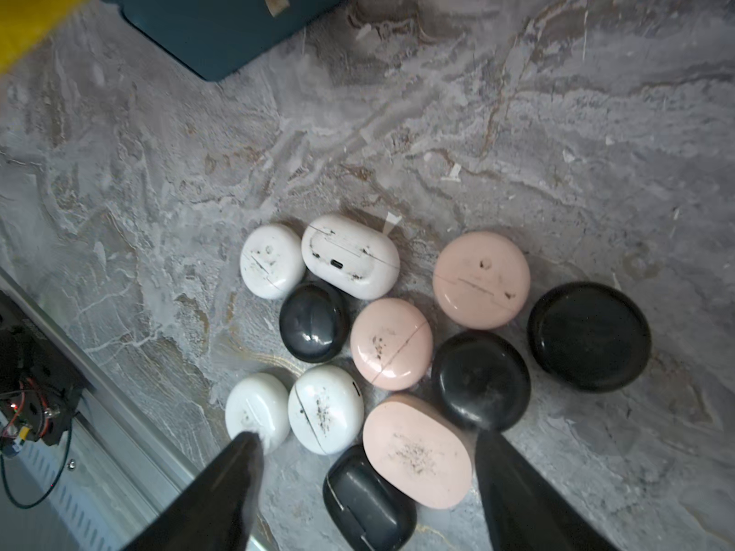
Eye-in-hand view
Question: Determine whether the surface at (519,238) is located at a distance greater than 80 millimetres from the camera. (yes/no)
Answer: Yes

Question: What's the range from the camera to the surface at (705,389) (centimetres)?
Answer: ~14.1 centimetres

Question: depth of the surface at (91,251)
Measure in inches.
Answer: ~12.5 inches

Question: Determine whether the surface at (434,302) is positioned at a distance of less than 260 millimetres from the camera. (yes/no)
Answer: Yes

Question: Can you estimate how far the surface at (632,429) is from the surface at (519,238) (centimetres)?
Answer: ~10.2 centimetres

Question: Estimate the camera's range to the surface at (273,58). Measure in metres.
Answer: ~0.248 metres

